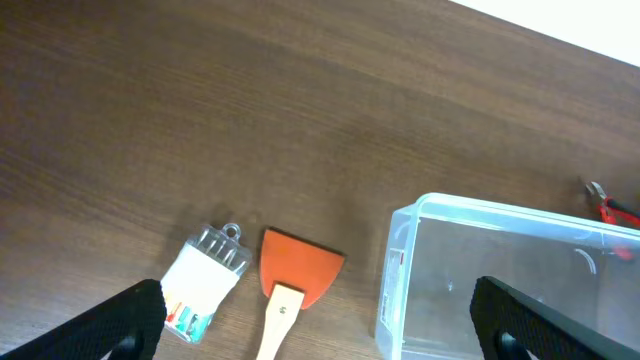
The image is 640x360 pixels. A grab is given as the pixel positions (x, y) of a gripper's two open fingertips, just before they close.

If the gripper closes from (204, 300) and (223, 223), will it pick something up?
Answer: No

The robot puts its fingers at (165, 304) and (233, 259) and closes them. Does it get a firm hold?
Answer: No

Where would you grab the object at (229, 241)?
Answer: [[168, 258], [235, 300]]

